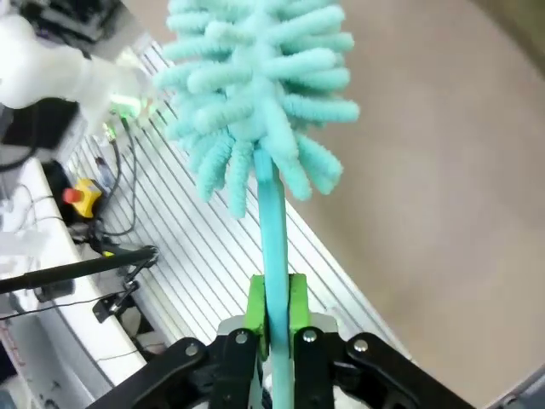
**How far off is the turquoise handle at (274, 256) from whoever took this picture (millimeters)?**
About 114 mm.

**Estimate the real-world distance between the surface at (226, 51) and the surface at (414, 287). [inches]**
Best guess: 15.2 in.

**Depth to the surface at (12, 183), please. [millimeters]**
778 mm, roughly.

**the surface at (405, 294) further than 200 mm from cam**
Yes.

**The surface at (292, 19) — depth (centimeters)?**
The surface at (292, 19) sits about 9.4 cm away.

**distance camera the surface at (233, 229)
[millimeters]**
The camera is 623 mm from the surface at (233, 229).

